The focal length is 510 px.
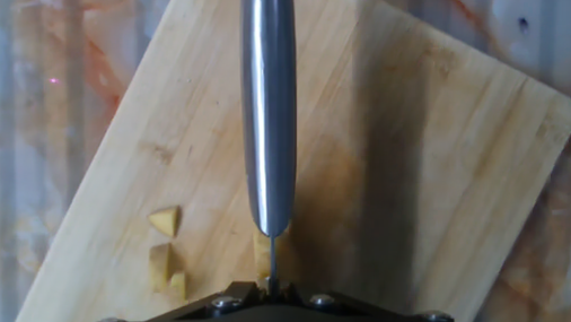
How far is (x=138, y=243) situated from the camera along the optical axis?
0.29 m

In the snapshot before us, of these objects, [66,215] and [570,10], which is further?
[570,10]

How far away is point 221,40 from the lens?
28.2cm

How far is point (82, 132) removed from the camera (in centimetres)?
30.0

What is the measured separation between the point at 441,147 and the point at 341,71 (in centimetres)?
7.2

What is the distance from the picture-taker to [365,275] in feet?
0.98

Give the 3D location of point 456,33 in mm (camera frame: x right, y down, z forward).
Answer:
(102, -76, 304)

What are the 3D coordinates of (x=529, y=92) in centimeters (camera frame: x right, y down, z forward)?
(14.0, -4.0, 29.3)

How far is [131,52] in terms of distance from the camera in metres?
0.30

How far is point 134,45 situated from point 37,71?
5.8cm

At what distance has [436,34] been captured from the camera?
287mm

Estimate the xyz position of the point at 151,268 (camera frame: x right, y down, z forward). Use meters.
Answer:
(-0.076, 0.061, 0.291)

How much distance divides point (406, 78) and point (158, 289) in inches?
7.28

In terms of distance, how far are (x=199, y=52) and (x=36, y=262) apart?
0.517 feet

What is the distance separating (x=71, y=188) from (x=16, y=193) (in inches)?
1.26

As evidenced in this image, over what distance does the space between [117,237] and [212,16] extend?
135 millimetres

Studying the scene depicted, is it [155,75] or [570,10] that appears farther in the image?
[570,10]

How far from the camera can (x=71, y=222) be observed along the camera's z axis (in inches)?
11.25

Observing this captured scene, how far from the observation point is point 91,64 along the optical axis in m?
0.30

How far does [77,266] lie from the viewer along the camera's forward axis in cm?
28.8
